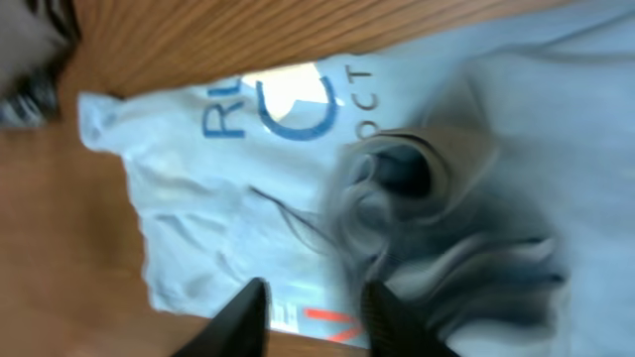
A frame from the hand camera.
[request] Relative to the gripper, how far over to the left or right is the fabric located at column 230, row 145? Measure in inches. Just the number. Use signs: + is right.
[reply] -2.4
